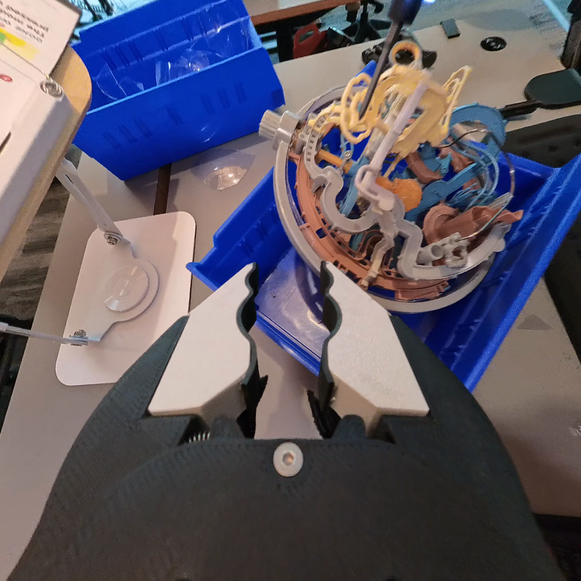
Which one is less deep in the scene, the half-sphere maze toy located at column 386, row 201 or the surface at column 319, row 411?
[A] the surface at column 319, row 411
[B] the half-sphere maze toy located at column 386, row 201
[B]

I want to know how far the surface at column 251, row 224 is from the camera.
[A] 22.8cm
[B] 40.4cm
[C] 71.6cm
[A]

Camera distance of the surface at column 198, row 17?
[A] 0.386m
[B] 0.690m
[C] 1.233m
[A]

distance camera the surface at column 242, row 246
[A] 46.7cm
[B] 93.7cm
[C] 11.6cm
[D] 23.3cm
[D]

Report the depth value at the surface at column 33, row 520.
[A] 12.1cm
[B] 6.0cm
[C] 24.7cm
[C]

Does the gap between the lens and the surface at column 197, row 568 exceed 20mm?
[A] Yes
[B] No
[A]

